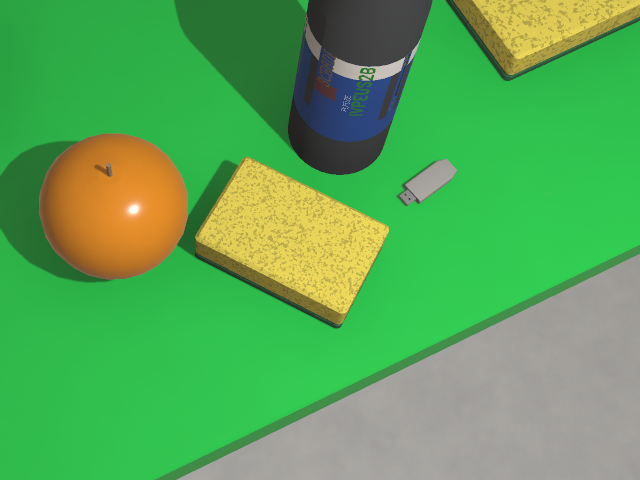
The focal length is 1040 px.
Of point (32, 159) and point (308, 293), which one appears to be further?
point (32, 159)

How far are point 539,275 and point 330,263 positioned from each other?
0.426 feet

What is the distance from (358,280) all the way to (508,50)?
0.186 metres

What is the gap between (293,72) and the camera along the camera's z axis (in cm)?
64.8

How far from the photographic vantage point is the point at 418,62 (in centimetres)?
66.2

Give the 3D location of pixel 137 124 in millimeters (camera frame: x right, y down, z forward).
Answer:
(-109, -69, 620)

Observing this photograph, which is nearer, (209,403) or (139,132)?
(209,403)

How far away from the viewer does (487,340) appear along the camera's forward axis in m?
1.562

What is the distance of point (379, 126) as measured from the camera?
22.89 inches

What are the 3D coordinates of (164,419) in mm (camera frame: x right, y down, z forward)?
(-82, 95, 549)

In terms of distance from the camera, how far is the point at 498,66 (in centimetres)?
66.1

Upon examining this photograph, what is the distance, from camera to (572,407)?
1533mm

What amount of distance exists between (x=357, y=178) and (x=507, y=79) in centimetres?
12.3

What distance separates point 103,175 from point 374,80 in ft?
0.477

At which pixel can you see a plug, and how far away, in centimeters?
(428,182), 62.0 centimeters

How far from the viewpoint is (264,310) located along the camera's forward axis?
58.1cm

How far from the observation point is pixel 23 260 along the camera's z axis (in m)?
0.577

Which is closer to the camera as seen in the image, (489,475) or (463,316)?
(463,316)
